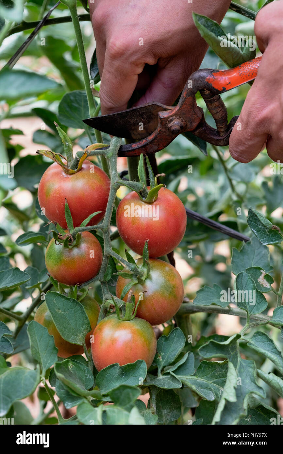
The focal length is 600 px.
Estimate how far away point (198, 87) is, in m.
0.502
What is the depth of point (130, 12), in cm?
52.6
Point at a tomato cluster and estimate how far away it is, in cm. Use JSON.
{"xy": [89, 262], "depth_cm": 48.2}
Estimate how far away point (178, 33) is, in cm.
52.4
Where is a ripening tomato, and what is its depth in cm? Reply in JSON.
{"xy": [75, 192], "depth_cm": 47.8}
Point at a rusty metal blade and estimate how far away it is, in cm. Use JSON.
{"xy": [130, 121], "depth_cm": 53.7}
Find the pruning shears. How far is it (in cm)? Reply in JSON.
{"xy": [179, 115], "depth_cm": 51.8}
